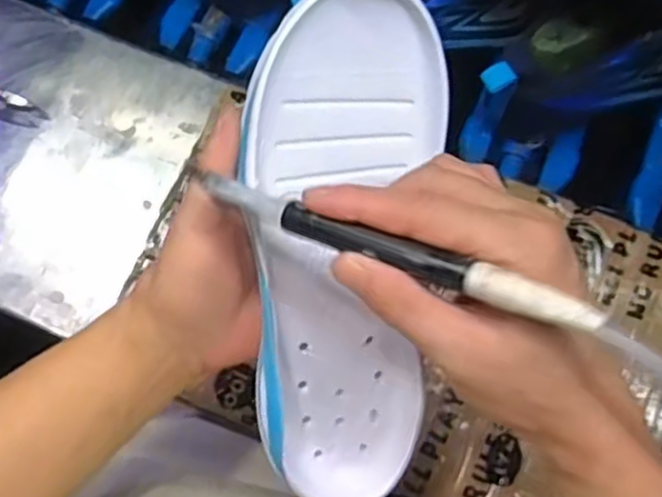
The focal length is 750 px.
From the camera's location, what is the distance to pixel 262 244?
1.203 feet

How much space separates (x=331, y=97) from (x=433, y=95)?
0.165 feet

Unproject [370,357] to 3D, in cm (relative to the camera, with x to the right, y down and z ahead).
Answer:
(2.0, 5.7, 40.1)

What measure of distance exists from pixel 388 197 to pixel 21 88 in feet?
1.37

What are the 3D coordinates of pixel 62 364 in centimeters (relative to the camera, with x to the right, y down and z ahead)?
(-13.5, 5.8, 37.4)

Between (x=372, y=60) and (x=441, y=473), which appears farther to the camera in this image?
(x=441, y=473)

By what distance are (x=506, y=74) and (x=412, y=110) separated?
183 millimetres

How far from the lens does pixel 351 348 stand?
398 mm

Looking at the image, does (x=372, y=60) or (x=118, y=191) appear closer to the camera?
(x=372, y=60)

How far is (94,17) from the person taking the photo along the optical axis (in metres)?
0.64

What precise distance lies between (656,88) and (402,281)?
1.324 ft

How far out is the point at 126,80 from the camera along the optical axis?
0.59 metres

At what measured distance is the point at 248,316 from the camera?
39.1 cm

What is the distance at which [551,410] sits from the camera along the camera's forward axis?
0.30 metres

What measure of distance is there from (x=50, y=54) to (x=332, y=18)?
13.73 inches

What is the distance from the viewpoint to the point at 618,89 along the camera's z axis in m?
0.57

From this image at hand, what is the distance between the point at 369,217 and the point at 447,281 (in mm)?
38

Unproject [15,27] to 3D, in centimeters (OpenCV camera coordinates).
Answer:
(-26.2, -18.4, 60.1)

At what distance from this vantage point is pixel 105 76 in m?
0.59

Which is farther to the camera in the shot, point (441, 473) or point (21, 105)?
point (21, 105)

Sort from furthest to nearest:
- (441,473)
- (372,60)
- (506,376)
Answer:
(441,473) → (372,60) → (506,376)

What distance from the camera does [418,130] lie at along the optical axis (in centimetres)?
37.4

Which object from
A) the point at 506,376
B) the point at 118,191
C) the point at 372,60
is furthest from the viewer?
the point at 118,191
